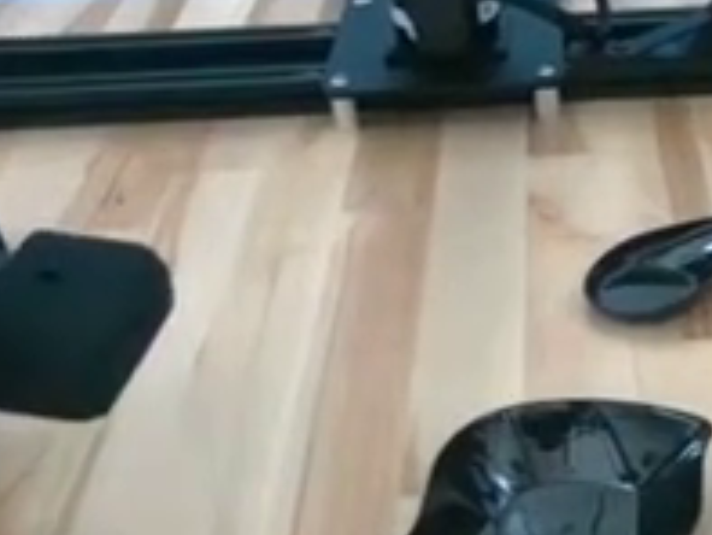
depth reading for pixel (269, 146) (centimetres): 64.5
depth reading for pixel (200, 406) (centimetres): 47.5
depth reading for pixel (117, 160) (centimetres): 65.4
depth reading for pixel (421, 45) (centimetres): 64.6
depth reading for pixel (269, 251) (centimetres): 56.1
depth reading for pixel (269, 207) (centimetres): 59.5
